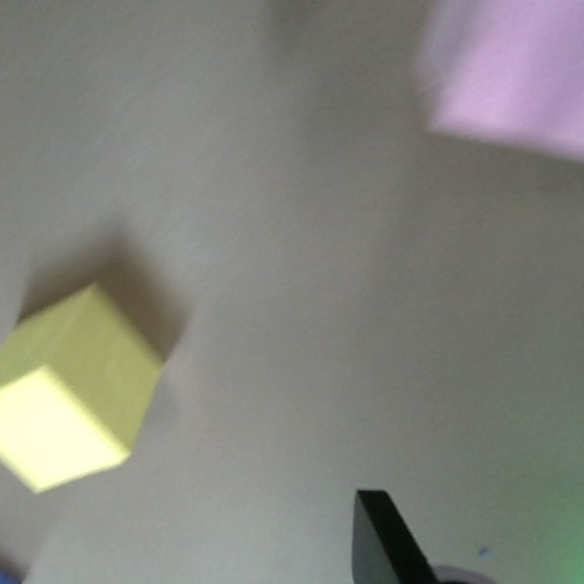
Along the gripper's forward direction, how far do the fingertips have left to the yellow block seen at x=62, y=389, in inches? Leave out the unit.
4.3
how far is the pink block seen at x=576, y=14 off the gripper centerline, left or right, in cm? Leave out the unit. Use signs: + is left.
-10.2
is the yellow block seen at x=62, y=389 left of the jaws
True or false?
true
